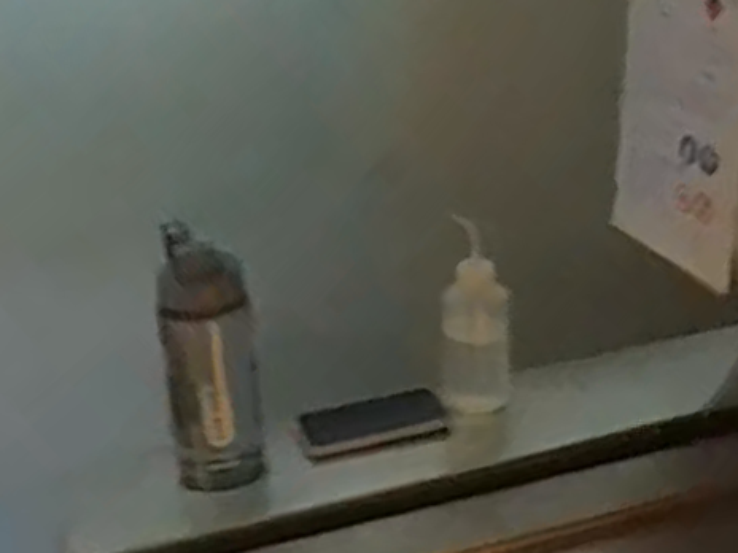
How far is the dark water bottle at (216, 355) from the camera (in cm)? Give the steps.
Edge pixels: (187, 224), (223, 490)
True size ≈ 27.3 cm
Size in the image = √((223 - 187)² + (490 - 224)²) = 268 px
Focal length ≈ 1020 px
Distance from the camera = focal length · true size / size in the image = 1020 · 27.3 / 268 = 103.9 cm
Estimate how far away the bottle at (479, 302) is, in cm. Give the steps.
Edge pixels: (474, 224), (466, 414)
True size ≈ 21.8 cm
Size in the image = √((474 - 466)² + (414 - 224)²) = 190 px
Distance from the camera = focal length · true size / size in the image = 1020 · 21.8 / 190 = 117.0 cm
